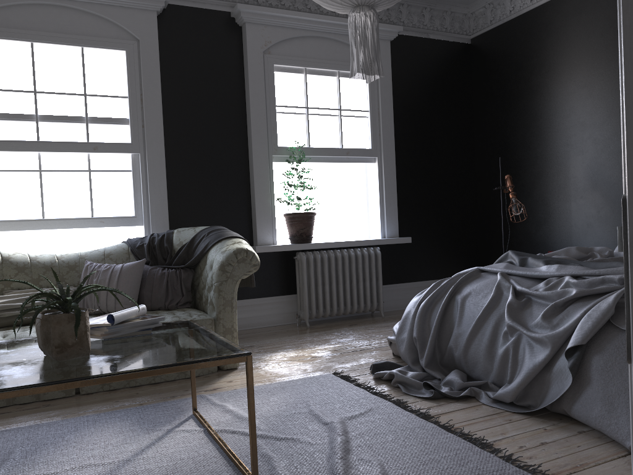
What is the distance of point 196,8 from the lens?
5793 mm

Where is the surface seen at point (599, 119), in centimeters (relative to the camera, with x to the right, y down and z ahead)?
(297, -136, 575)

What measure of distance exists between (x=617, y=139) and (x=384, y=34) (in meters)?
2.86

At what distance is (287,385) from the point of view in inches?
147

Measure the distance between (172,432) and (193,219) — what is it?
3.18m

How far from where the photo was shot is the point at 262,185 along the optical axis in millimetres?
5979

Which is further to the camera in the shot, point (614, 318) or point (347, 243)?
point (347, 243)

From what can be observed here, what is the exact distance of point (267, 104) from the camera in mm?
6027

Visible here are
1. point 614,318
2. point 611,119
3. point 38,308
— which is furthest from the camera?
point 611,119

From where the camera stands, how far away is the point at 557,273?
341 centimetres

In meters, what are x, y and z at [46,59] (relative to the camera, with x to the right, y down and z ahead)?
(-2.52, -1.76, 5.10)

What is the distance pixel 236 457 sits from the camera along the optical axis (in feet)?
8.20

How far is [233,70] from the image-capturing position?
597cm

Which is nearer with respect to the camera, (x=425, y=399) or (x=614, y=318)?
(x=614, y=318)

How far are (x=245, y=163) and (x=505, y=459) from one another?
439 cm

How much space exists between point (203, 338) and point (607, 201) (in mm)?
4832

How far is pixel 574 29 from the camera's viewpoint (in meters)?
5.95

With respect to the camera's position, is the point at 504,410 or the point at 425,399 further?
the point at 425,399

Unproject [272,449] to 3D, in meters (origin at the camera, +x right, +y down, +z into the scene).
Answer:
(-0.21, 0.97, 2.64)

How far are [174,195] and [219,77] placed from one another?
1376 millimetres

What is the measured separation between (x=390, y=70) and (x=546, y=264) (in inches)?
149

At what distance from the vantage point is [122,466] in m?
2.52

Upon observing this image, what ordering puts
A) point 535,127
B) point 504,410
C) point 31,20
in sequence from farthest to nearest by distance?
point 535,127 > point 31,20 > point 504,410
